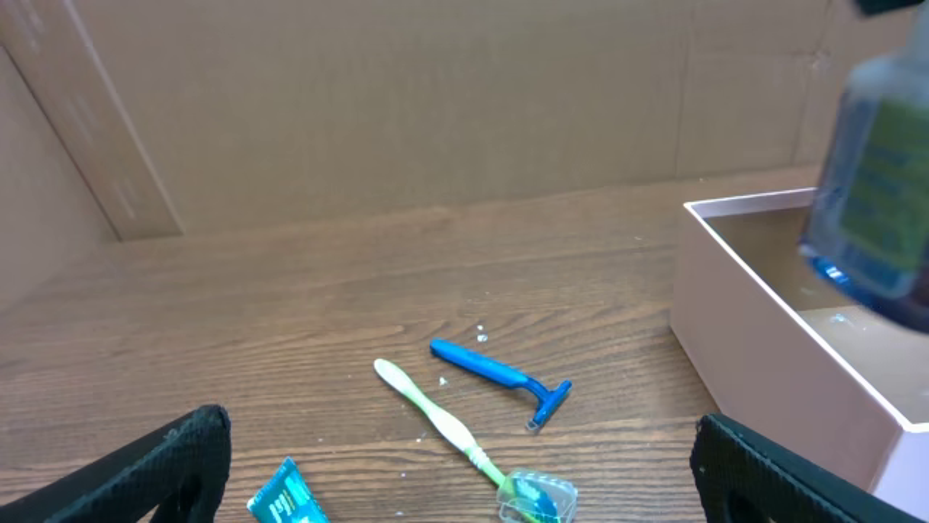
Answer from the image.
> If a ripple spread out evenly in all directions from the camera, which object would it pass second, the blue razor at <456, 355> or the bottle at <865, 233>?
the blue razor
> On a slide of this picture viewed from its reverse side, which way from the blue razor at <456, 355> is the bottle at <865, 233>, left or right?
left
> Suppose the bottle at <865, 233> gets towed away from the blue razor at <456, 355>. Which side of the bottle at <865, 233> is at the back, right or left?
left
> If they were matching objects, which would take up more pixels in this wrist-camera shot, the blue razor at <456, 355> or the bottle at <865, 233>?
the bottle
